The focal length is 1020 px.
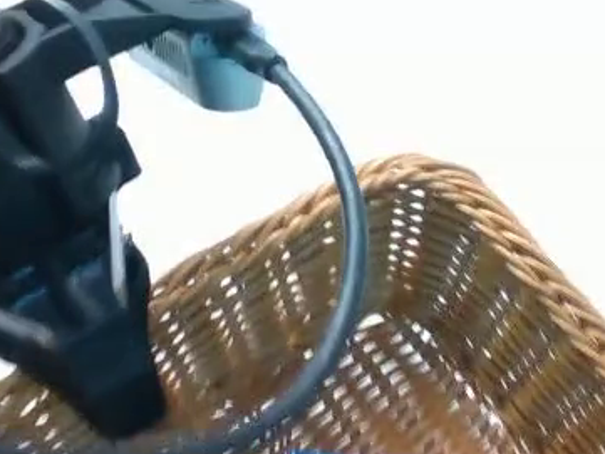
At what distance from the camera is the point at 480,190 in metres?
0.40

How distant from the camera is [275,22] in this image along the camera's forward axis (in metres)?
0.58

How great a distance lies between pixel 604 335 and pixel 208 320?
0.15 meters

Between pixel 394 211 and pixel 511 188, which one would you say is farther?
pixel 511 188

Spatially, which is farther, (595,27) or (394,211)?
(595,27)

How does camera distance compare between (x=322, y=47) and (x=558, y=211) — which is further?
(x=322, y=47)

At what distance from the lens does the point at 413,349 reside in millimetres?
453

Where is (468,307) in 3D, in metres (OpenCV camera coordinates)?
(0.069, 0.033, 0.421)

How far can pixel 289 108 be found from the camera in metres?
0.55

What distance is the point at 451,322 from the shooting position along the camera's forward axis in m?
0.44

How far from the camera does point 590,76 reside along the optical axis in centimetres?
55.9

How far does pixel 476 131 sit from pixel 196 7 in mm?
254

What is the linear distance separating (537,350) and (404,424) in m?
0.07

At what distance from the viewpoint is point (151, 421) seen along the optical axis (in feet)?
1.14

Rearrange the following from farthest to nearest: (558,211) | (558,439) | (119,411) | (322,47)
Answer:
1. (322,47)
2. (558,211)
3. (558,439)
4. (119,411)

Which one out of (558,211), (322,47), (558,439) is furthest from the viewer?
(322,47)

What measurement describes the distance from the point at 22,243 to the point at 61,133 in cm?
3.3

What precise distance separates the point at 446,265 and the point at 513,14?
0.22 metres

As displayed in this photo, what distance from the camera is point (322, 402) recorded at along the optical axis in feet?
1.44

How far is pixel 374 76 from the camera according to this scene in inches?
21.99

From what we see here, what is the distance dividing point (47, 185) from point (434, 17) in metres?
0.35

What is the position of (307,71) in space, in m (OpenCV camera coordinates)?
(0.003, -0.085, 0.561)

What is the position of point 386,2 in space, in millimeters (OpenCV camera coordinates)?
(48, -128, 590)
